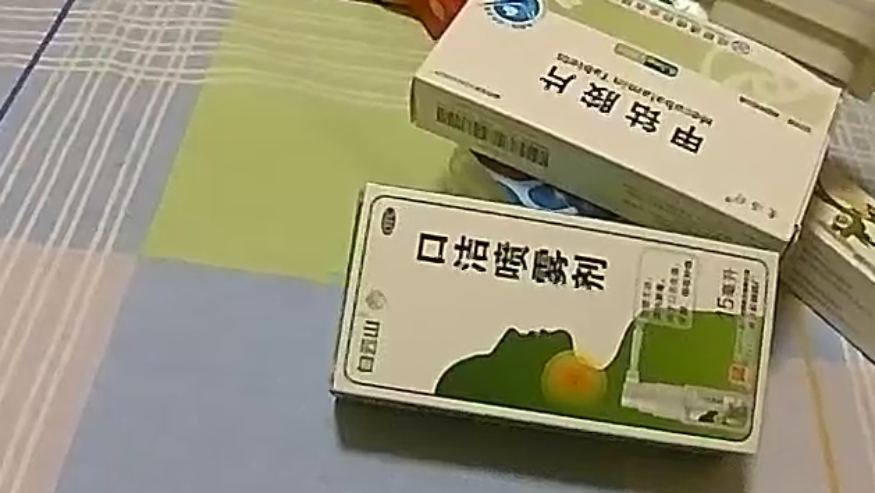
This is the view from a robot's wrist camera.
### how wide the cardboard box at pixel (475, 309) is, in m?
My estimate is 0.056 m.

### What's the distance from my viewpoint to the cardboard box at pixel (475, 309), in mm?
Maybe 273 mm.

